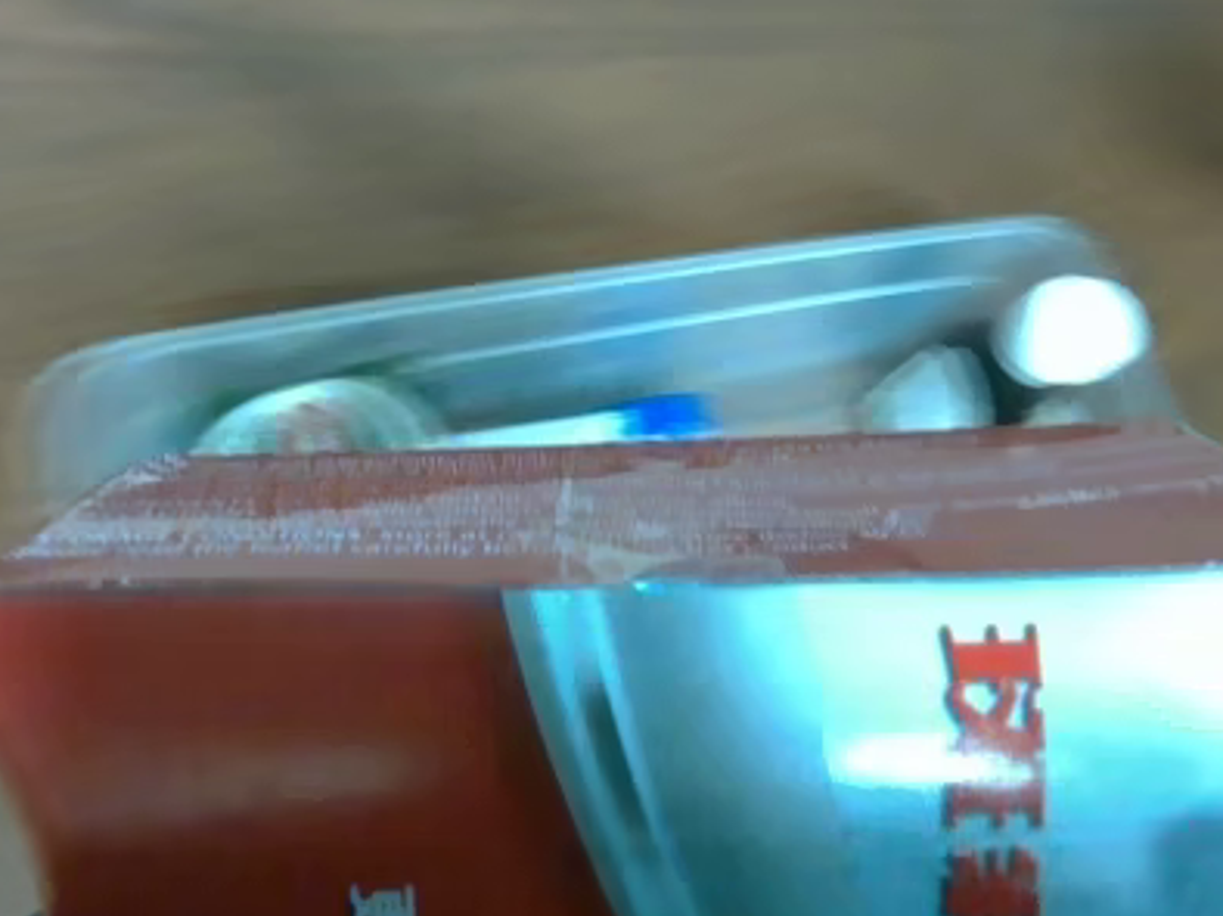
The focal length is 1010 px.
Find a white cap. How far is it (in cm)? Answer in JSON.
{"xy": [1069, 333], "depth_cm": 31.3}
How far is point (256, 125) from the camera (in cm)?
38.0
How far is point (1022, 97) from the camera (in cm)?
50.4
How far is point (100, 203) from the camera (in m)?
0.354
